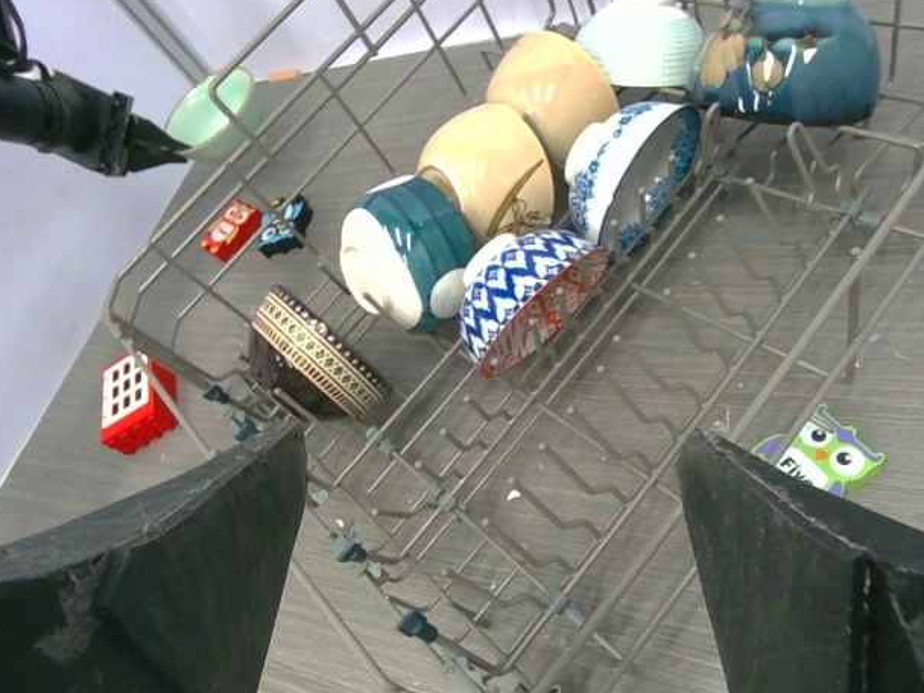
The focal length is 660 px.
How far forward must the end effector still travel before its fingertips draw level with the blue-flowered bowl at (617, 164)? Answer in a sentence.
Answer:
The forward distance from the fingertips along the gripper's pointing direction to the blue-flowered bowl at (617, 164) is 10.7 in.
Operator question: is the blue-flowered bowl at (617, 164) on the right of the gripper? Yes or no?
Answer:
yes
